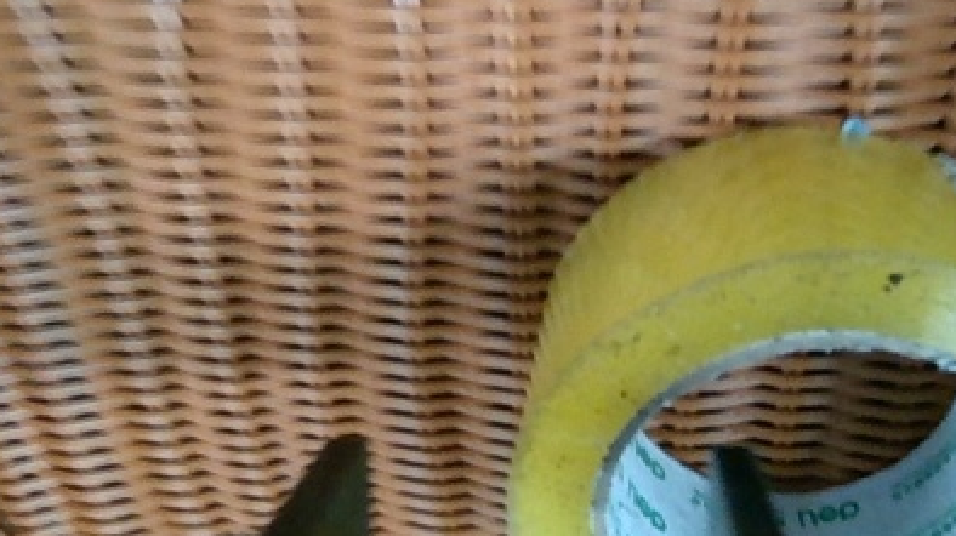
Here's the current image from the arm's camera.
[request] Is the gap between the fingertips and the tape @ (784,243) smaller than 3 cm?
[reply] no
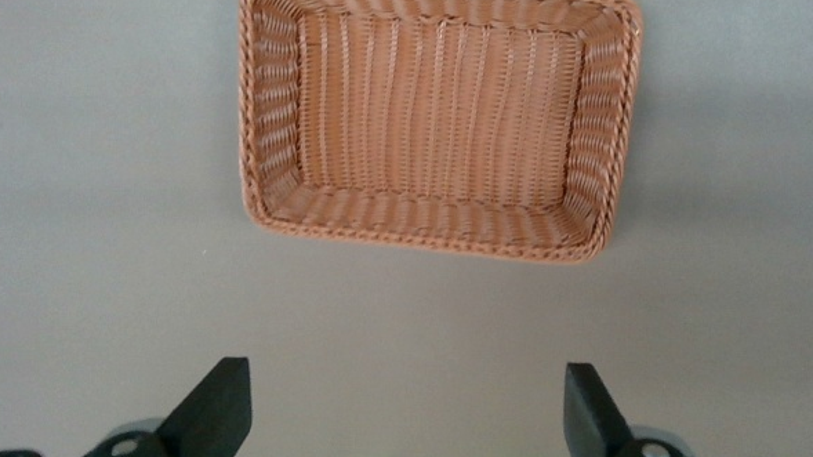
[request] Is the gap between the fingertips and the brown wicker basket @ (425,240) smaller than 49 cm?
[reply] yes
